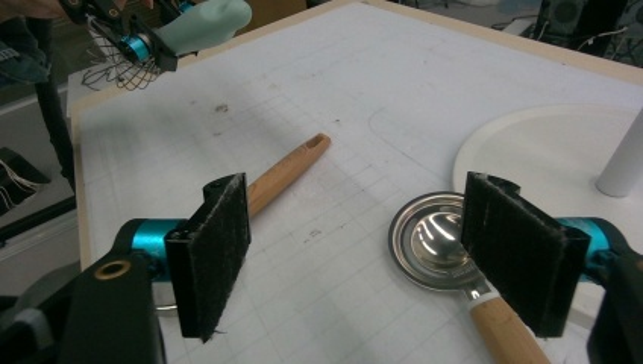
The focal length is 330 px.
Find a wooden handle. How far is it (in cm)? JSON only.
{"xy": [284, 172], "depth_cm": 27.9}
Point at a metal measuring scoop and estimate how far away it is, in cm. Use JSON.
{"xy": [429, 254], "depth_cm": 21.6}
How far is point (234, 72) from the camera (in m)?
0.484
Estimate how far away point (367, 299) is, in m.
0.211
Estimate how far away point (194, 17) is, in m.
0.199
